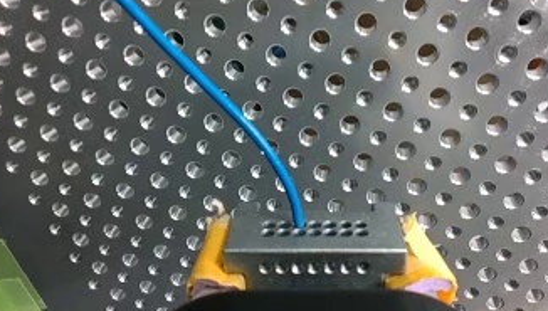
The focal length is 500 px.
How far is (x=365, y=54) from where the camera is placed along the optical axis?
0.212 m

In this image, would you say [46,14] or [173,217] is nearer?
[46,14]

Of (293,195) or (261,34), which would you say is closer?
(293,195)

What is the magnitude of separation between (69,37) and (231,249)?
153mm

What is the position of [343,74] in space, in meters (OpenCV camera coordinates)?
(0.030, -0.035, 0.217)

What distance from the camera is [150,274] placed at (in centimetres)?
28.7

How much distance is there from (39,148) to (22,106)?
0.022 meters

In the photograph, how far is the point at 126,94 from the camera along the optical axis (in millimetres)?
238

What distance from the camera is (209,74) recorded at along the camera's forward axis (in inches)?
8.93

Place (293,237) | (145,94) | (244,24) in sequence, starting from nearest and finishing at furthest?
(293,237), (244,24), (145,94)

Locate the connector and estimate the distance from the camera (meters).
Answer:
(315, 241), 0.123 meters

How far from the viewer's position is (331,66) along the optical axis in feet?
0.709

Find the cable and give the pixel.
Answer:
(227, 110)

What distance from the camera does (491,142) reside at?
0.721ft

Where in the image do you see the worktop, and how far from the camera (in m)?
[493,76], 0.209 m

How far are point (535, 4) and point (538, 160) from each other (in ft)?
0.227

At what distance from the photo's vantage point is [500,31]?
0.651 feet

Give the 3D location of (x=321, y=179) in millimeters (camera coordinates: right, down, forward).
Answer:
(23, 11, 243)

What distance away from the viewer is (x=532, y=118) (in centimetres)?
21.2

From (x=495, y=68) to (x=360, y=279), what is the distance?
12.8 centimetres
